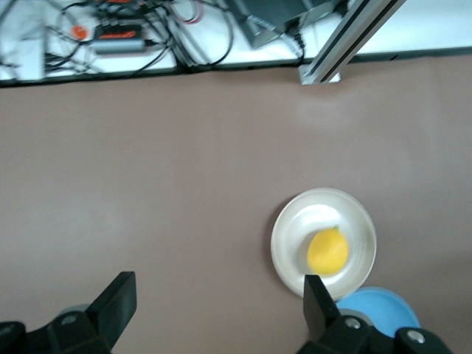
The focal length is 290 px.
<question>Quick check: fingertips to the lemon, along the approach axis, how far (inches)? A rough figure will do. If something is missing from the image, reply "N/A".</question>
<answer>12</answer>
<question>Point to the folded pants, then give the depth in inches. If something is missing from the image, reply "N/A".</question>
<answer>N/A</answer>
